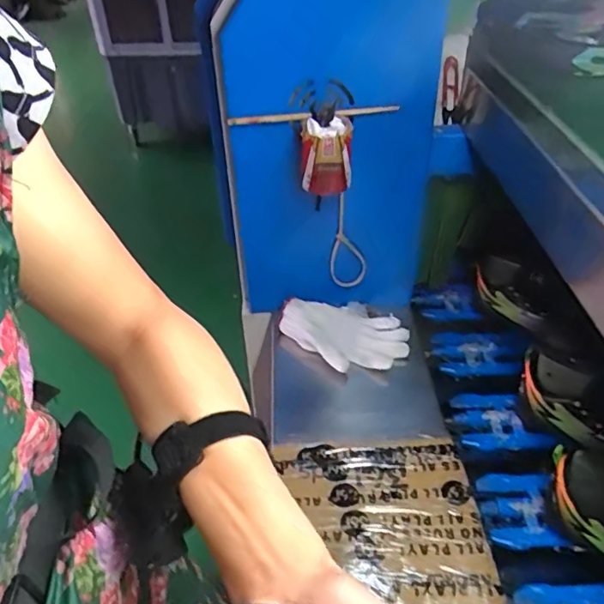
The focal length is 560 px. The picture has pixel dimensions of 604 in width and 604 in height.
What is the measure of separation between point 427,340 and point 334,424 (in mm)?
222

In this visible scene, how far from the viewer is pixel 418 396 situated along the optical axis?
820mm

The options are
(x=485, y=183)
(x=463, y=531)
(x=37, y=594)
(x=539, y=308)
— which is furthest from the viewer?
(x=539, y=308)

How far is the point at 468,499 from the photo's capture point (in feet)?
2.169

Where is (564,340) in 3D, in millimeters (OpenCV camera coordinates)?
(396, 57, 839)

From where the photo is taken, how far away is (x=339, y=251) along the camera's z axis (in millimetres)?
921

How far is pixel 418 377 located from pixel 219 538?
0.567m

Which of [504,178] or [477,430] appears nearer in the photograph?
[504,178]

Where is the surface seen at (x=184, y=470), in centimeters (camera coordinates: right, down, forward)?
(-7.2, 10.3, 34.1)

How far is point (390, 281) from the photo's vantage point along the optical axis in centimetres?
95.3

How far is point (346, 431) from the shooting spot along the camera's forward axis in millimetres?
832

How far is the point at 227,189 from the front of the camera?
2.855 ft

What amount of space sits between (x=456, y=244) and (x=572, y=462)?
44.6 cm

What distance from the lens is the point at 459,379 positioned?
87.3 cm

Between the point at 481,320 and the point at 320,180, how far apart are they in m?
0.410

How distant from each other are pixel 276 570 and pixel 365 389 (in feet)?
1.800

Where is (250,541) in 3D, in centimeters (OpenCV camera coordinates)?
(-2.8, 13.3, 31.0)

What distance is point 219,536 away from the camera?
318mm

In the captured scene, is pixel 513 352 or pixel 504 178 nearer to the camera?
pixel 504 178

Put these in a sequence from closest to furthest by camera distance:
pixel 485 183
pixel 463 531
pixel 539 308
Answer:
pixel 463 531 < pixel 485 183 < pixel 539 308

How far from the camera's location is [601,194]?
19.00 inches

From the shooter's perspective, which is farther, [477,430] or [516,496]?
[477,430]

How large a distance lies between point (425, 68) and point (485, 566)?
0.589m
